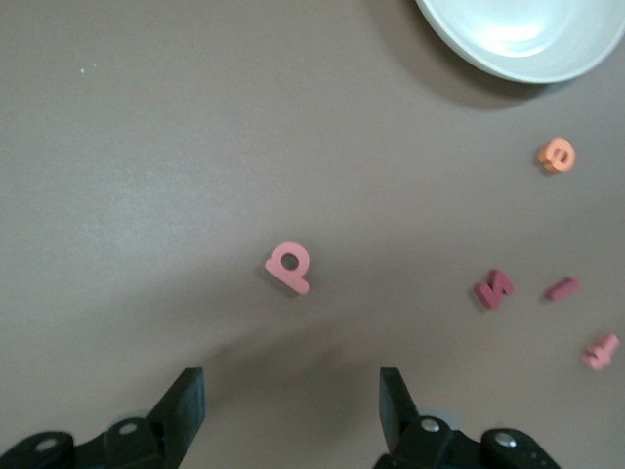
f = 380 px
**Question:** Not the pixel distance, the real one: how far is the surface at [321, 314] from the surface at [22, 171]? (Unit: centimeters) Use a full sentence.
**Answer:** The direct distance between the surface at [321, 314] and the surface at [22, 171] works out to 19.6 cm.

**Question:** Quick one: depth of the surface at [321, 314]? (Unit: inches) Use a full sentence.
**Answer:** The surface at [321, 314] has a depth from the camera of 10.0 in.

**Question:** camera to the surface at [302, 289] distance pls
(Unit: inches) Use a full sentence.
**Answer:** From where the picture was taken, the surface at [302, 289] is about 9.6 in away.

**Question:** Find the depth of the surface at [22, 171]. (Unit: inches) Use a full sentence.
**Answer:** The range from the camera to the surface at [22, 171] is 8.3 in.

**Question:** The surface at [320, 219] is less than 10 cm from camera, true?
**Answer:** No

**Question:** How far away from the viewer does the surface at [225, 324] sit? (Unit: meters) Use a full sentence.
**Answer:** The surface at [225, 324] lies at roughly 0.238 m from the camera.

